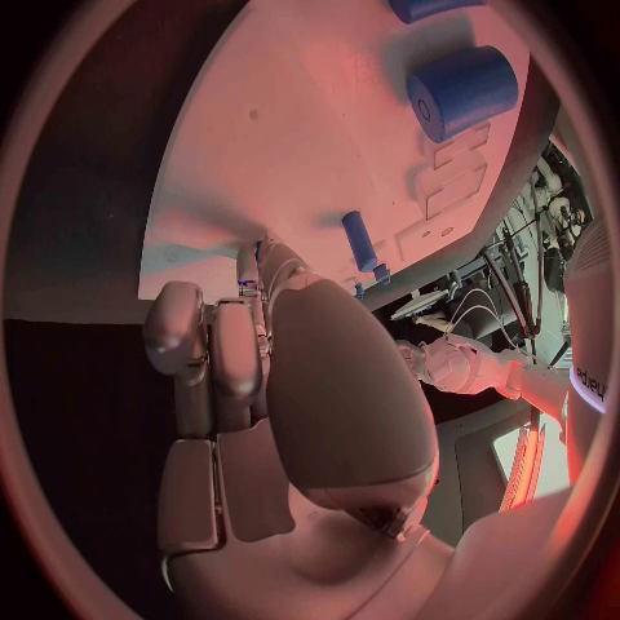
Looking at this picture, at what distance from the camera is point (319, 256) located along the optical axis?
0.190 metres

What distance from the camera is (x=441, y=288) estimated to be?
1.328m

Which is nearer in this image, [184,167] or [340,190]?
[184,167]

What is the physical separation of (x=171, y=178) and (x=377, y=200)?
6.00 inches

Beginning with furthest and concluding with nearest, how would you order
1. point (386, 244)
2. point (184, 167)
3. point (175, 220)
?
point (386, 244), point (175, 220), point (184, 167)

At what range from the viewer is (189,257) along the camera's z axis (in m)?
0.124

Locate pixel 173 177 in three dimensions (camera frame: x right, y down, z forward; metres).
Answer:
(-0.072, -0.058, 0.068)

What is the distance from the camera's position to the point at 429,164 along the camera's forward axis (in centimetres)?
9.9

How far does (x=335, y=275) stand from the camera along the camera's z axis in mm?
254

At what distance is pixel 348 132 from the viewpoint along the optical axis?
0.078 metres

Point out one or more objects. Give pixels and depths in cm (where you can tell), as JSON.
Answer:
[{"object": "board", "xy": [299, 144], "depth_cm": 7.9}, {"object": "cylinder", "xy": [461, 91]}, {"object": "peg", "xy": [361, 240], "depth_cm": 12.1}]

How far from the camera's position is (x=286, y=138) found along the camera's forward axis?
7.5 centimetres

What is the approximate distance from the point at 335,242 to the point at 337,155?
0.087m

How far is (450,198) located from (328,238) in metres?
0.128

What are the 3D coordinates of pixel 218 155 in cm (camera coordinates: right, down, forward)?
(-4.5, -6.4, 7.0)

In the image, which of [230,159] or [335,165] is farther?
[335,165]

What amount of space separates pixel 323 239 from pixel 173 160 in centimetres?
13.4

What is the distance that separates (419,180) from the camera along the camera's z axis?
0.371 ft
